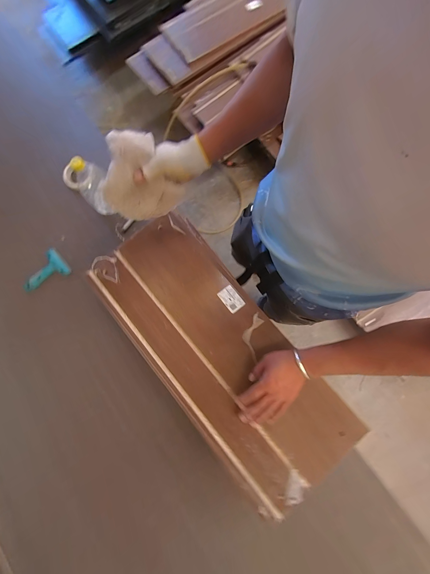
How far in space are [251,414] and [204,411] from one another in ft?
0.34

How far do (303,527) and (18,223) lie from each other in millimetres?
1781

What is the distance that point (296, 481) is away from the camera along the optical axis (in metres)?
0.52

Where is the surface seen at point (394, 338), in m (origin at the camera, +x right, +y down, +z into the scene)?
(0.294, 0.084, 0.418)

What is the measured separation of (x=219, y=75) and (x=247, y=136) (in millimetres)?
961

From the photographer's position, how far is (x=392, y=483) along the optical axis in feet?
3.79

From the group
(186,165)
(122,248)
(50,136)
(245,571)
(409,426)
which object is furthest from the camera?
(50,136)

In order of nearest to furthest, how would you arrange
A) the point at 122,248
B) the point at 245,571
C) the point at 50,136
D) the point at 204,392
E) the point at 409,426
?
the point at 204,392
the point at 122,248
the point at 245,571
the point at 409,426
the point at 50,136

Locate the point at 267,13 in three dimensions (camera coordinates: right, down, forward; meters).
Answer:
(0.248, -1.302, 1.220)

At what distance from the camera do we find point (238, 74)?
45.84 inches

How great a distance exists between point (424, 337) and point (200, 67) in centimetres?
144.1

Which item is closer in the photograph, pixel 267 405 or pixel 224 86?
pixel 267 405

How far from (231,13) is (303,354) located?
1594 mm

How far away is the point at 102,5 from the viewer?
1.36 meters

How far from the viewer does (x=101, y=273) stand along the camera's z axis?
25.02 inches

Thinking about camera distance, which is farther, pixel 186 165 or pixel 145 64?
pixel 145 64

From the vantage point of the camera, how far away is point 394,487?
3.782 ft

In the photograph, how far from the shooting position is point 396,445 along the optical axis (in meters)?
1.17

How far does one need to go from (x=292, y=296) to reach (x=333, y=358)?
148mm

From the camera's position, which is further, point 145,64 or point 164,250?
point 145,64

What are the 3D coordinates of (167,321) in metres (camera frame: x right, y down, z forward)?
(-0.119, 0.086, 0.638)

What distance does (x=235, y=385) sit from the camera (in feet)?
1.83

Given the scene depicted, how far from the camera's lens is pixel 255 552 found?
1050mm
